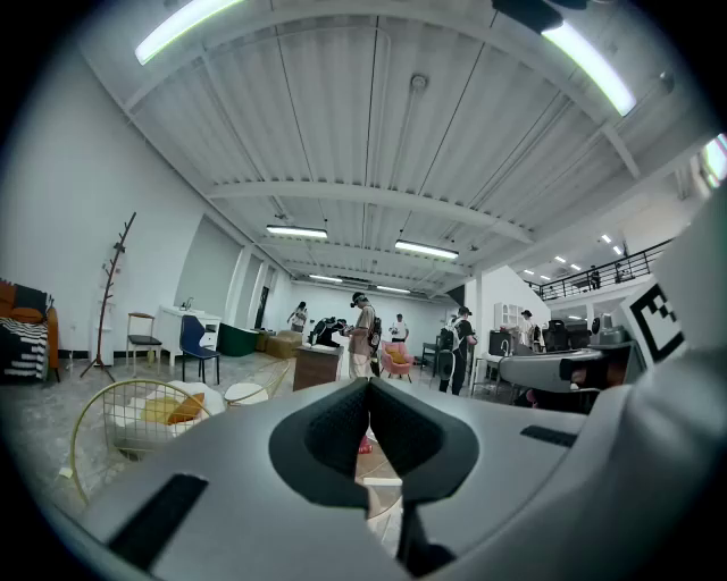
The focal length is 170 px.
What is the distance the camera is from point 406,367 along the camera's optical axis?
3314 mm

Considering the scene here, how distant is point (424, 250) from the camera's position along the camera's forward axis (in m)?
2.899

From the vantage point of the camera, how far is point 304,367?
1736 mm

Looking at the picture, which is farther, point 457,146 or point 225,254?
point 225,254

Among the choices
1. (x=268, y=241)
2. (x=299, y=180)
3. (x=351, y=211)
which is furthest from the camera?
(x=268, y=241)

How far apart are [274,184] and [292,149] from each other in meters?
0.676

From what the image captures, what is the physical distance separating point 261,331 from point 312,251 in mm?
2526

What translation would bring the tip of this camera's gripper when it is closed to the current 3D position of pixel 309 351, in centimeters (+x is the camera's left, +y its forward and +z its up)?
(63.5, 166.6, -58.4)

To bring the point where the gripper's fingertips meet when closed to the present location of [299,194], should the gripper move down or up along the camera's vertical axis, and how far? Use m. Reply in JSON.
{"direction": "up", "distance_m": 1.436}

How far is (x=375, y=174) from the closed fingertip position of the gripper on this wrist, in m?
2.381

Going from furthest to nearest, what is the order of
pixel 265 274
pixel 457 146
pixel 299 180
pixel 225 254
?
pixel 265 274 → pixel 225 254 → pixel 299 180 → pixel 457 146

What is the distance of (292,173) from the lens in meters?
1.951

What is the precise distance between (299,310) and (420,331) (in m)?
3.694

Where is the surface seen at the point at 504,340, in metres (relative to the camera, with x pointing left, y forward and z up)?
(-2.705, 2.758, -0.936)

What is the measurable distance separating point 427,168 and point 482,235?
5.796ft

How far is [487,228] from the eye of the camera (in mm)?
2163

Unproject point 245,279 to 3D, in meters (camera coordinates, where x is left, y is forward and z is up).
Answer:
(3.283, 4.094, 0.372)

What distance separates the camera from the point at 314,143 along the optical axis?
1.522m

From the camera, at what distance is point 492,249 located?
3.029 m

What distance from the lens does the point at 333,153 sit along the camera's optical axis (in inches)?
65.16

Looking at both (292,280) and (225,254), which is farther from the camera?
(292,280)

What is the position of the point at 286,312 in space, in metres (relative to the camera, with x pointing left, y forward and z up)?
(2.448, 4.957, -0.594)

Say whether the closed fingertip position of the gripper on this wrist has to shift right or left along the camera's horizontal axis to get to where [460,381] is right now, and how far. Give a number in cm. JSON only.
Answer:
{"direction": "right", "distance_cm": 142.3}

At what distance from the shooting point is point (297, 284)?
5140mm

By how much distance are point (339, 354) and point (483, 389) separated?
3160 millimetres

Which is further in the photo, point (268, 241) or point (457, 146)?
point (268, 241)

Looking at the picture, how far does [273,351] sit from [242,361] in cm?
105.0
